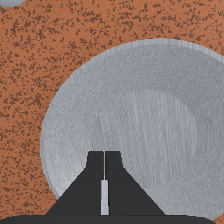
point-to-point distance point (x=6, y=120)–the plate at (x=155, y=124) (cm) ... 11.5
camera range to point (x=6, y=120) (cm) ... 14.2
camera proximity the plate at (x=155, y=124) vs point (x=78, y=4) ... point (x=78, y=4)
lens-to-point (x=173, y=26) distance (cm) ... 12.9
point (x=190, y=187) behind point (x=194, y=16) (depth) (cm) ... 2.7
